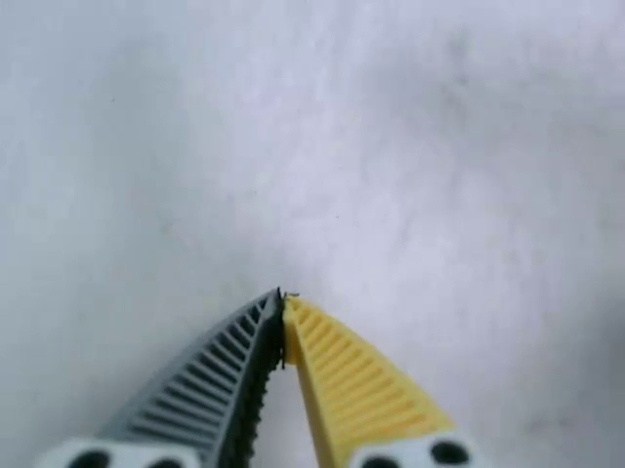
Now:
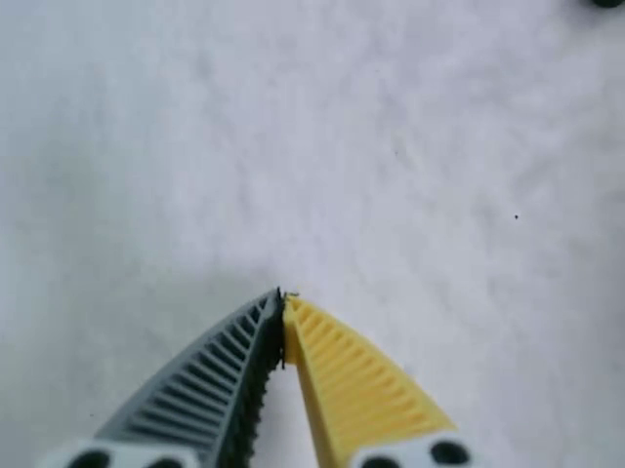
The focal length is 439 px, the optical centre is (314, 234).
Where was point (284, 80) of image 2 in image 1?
[535, 85]
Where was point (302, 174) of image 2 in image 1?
[520, 185]
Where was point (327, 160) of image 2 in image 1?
[552, 181]
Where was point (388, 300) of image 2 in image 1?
[566, 345]
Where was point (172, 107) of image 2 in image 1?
[409, 71]
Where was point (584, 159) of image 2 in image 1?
out of view
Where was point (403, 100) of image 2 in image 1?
out of view
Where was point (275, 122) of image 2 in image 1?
[511, 124]
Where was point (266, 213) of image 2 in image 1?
[469, 209]
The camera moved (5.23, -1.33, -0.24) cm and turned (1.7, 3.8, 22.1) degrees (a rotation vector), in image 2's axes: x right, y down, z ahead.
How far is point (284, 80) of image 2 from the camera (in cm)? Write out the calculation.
In image 1: (535, 85)
Lens distortion: small
Without the rotation = (535, 85) rotated by (-1.7, -3.8, -22.1) degrees = (432, 39)
Parallax in x = 432 − 284 = 148 px
Pixels from centre = 432 − 314 = 118 px
Depth = (focal length × move right − pixels from centre × move ahead) / parallax = (439 × 5.23 − 118 × (-0.24)) / 148 = (2295.97 − (-28.32)) / 148 = 2324.29 / 148 = 15.7 cm
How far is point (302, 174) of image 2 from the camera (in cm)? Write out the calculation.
In image 1: (520, 185)
Lens distortion: small
Without the rotation = (520, 185) rotated by (-1.7, -3.8, -22.1) degrees = (456, 133)
Parallax in x = 456 − 302 = 154 px
Pixels from centre = 456 − 314 = 142 px
Depth = (focal length × move right − pixels from centre × move ahead) / parallax = (439 × 5.23 − 142 × (-0.24)) / 154 = (2295.97 − (-34.08)) / 154 = 2330.05 / 154 = 15.1 cm
